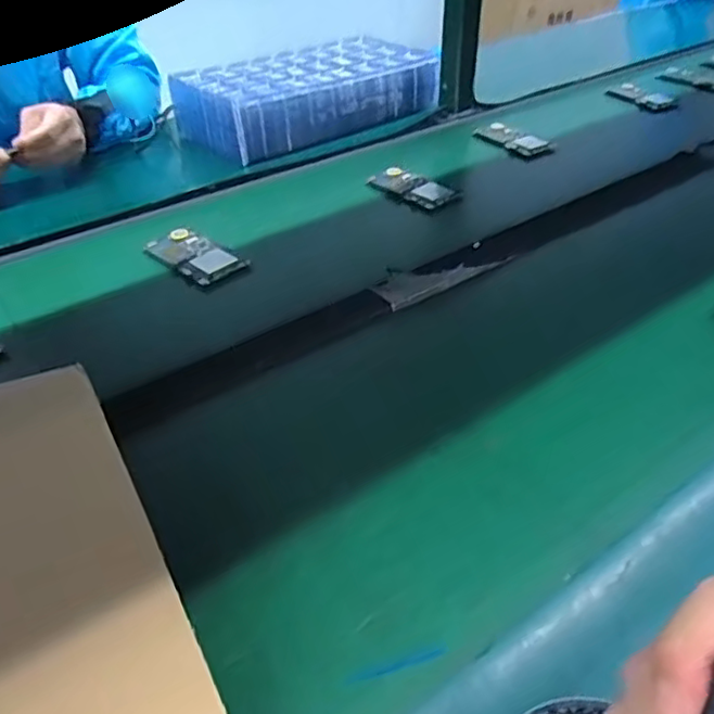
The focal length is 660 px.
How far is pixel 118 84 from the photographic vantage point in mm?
1013

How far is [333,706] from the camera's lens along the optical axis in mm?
355

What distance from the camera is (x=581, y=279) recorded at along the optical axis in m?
0.744

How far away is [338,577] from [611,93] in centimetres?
106.5

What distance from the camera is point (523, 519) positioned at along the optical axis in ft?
1.460

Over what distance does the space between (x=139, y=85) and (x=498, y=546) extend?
3.070ft

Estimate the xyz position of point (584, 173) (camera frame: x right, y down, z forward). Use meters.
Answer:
(0.357, -0.289, 1.031)

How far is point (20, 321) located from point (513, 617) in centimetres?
52.7

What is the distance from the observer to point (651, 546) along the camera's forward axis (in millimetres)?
417

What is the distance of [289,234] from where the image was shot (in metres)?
0.777

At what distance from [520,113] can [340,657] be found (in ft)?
3.675

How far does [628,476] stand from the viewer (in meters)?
0.468

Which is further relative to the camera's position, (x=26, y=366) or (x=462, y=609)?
(x=26, y=366)

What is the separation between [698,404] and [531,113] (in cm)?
86.9

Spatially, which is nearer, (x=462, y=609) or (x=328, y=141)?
(x=462, y=609)

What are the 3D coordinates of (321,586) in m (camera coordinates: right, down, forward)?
(-0.023, 0.146, 0.419)

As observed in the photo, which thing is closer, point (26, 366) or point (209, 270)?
point (26, 366)

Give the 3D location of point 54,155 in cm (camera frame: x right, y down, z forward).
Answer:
(-39.3, -26.2, 85.5)

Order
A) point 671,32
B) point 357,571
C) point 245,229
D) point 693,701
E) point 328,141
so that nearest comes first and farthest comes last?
1. point 693,701
2. point 357,571
3. point 245,229
4. point 328,141
5. point 671,32

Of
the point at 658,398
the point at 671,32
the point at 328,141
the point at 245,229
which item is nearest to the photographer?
the point at 658,398

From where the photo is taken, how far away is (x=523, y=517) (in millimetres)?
446

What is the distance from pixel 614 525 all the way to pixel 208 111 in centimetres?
77.2

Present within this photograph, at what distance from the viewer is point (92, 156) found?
967 millimetres
